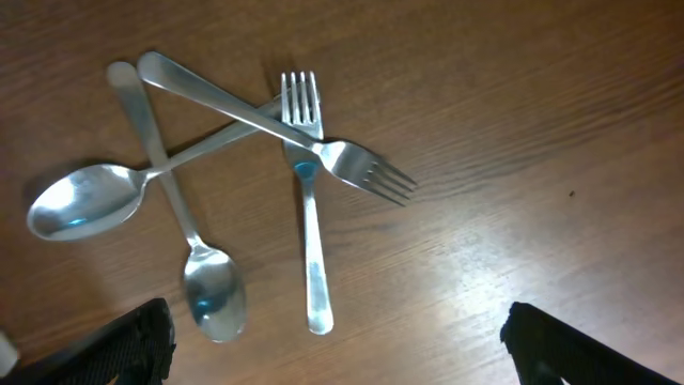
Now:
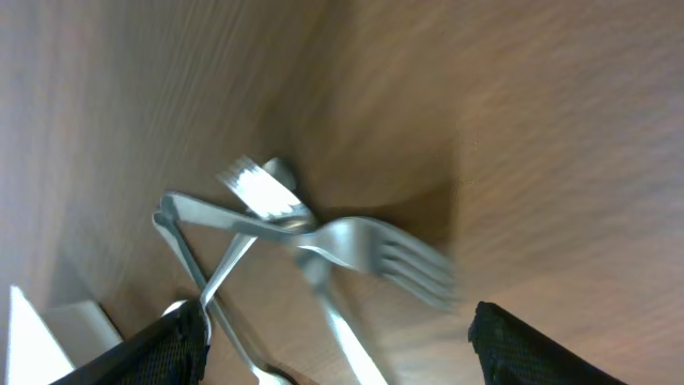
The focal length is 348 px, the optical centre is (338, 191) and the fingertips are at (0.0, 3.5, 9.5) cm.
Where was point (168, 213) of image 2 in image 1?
[144, 74]
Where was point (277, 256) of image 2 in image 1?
[270, 151]
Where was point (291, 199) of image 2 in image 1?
[317, 113]
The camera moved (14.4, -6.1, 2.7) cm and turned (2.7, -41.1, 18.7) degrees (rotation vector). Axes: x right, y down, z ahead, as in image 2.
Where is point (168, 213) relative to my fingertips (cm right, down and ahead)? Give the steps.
Match in image 1: (144, 74)
Lens distortion: small
Without the rotation = (144, 74) rotated by (-2.7, 41.1, -18.7) degrees = (388, 127)
Shift in x = 388 − 168 = 220 px
Pixels from centre = 388 − 338 = 50 px
Depth = (focal length × move right − pixels from centre × move ahead) / shift = (348 × 14.4 − 50 × 2.7) / 220 = (5011.2 − 135) / 220 = 4876.2 / 220 = 22.2 cm
Right of the camera ≈ -11.0 cm
Down from the camera ≈ 1.4 cm
From the fingertips = (right, down, depth) − fingertips = (-11.0, 1.4, 22.2) − (0.0, 3.5, 9.5) = (-11.0, -2.1, 12.7) cm
Between the fingers? no
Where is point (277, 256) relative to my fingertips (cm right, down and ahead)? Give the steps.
Match in image 1: (270, 151)
Lens distortion: small
Without the rotation = (270, 151) rotated by (-2.7, 41.1, -18.7) degrees = (525, 146)
Shift in x = 525 − 277 = 248 px
Pixels from centre = 525 − 338 = 187 px
Depth = (focal length × move right − pixels from centre × move ahead) / shift = (348 × 14.4 − 187 × 2.7) / 248 = (5011.2 − 504.9) / 248 = 4506.3 / 248 = 18.2 cm
Right of the camera = (x − centre x) × depth / focal length = (277 − 338) × 18.2 / 348 = -3.2 cm
Down from the camera = (y − centre y) × depth / focal length = (256 − 191) × 18.2 / 348 = 3.4 cm
From the fingertips = (right, down, depth) − fingertips = (-3.2, 3.4, 18.2) − (0.0, 3.5, 9.5) = (-3.2, -0.1, 8.7) cm
Between the fingers? no
